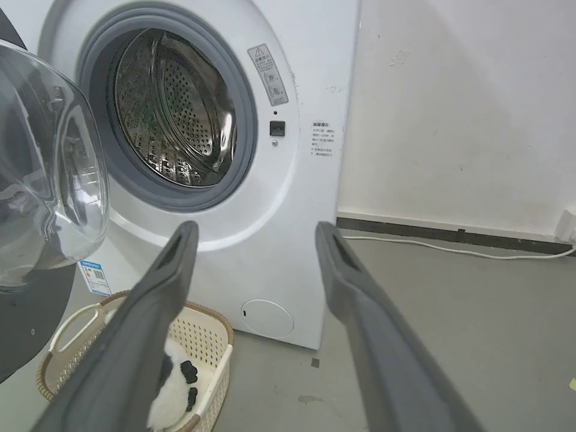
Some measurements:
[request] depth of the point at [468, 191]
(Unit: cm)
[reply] 93.3
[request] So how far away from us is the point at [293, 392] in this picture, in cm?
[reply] 57.5
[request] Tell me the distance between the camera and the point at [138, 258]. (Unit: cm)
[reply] 60.4
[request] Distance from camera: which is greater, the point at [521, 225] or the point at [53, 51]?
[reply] point at [521, 225]
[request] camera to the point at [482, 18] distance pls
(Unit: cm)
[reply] 72.5
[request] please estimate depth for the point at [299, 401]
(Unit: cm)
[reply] 56.2
